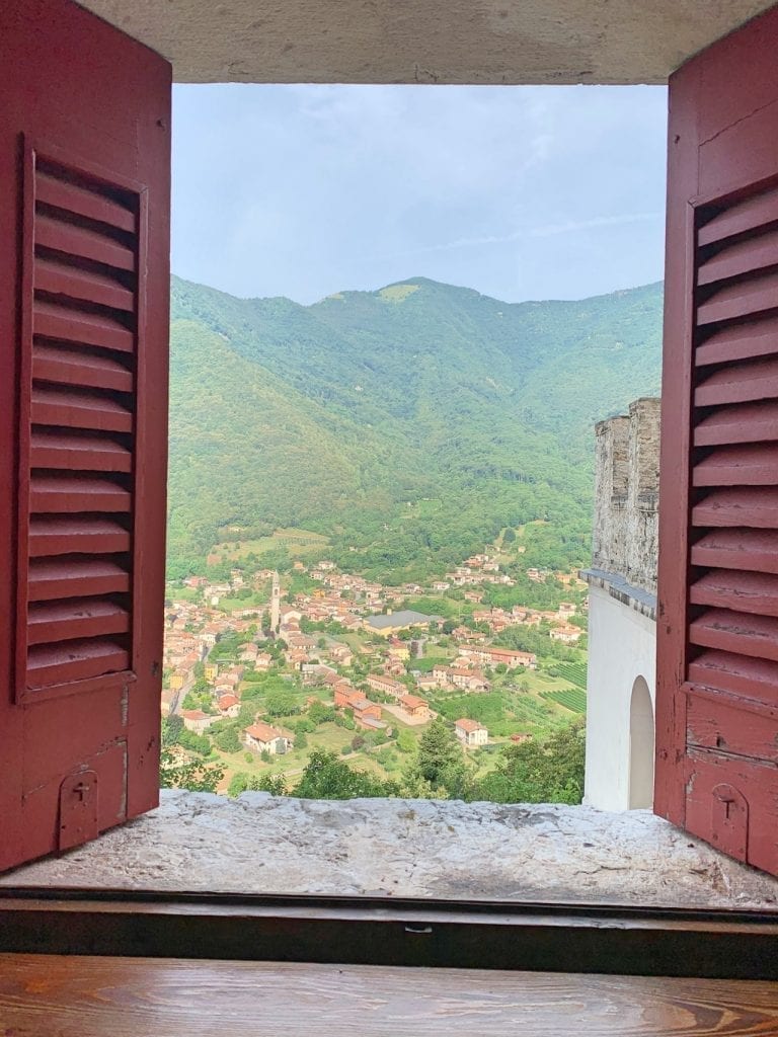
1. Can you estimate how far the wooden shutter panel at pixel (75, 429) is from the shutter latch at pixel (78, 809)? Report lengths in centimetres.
approx. 56.5cm
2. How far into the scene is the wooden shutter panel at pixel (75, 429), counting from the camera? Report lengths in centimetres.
approx. 118.5cm
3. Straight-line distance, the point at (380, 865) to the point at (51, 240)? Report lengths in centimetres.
approx. 104.4cm
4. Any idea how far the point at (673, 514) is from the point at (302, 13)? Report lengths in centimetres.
approx. 94.5cm
